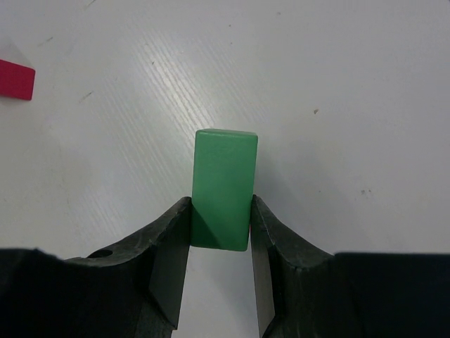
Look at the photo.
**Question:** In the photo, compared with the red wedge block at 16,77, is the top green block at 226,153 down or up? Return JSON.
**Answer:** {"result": "down"}

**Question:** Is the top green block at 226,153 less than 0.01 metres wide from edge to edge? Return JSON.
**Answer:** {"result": false}

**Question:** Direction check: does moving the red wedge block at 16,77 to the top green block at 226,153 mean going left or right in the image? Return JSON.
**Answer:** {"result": "right"}

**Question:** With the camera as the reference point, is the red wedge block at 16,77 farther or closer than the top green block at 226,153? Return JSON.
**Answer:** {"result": "farther"}

